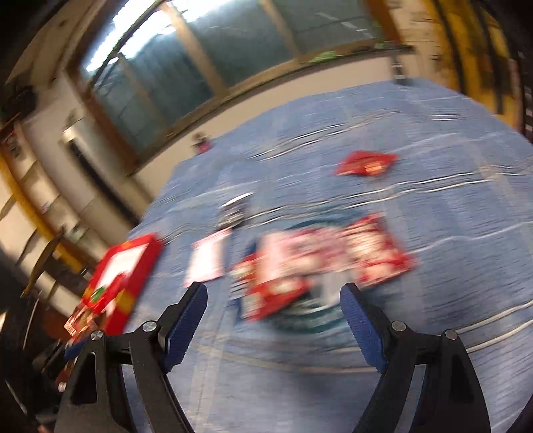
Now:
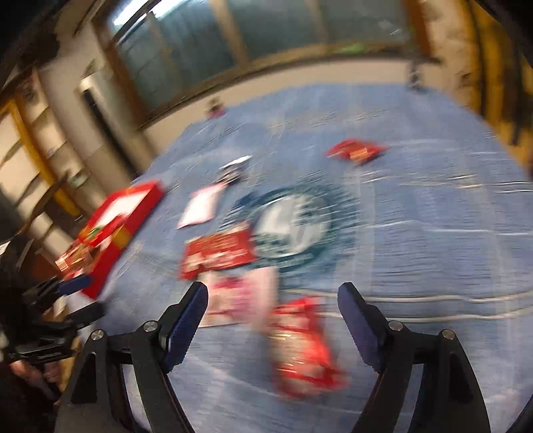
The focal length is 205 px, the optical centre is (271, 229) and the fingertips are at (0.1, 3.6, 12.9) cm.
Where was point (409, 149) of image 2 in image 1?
[421, 150]
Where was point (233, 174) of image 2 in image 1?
[235, 216]
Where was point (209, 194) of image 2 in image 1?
[213, 242]
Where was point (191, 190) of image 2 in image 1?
[193, 239]
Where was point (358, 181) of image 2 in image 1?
[380, 197]
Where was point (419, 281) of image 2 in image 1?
[472, 304]
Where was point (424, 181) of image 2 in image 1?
[446, 183]
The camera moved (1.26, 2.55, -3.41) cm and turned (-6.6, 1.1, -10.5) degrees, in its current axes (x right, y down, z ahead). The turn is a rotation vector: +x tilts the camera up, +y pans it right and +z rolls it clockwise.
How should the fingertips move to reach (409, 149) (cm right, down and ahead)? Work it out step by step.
Match in image 1: (421, 150)
Lens distortion: too large to triangulate
Estimated depth: about 22.8 cm
Right of the camera: about 19.8 cm
Down from the camera: about -11.4 cm
From the fingertips = (right, down, depth) - fingertips = (19.8, -11.4, 22.8) - (0.1, 3.6, 12.9) = (19.7, -15.0, 9.9) cm
Between the fingers? no
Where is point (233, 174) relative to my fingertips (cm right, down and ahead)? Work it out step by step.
Match in image 1: (235, 216)
Lens distortion: too large to triangulate
Estimated depth: about 31.1 cm
Right of the camera: about -6.0 cm
Down from the camera: about -8.6 cm
From the fingertips = (right, down, depth) - fingertips = (-6.0, -8.6, 31.1) - (0.1, 3.6, 12.9) = (-6.1, -12.2, 18.2) cm
Between the fingers? no
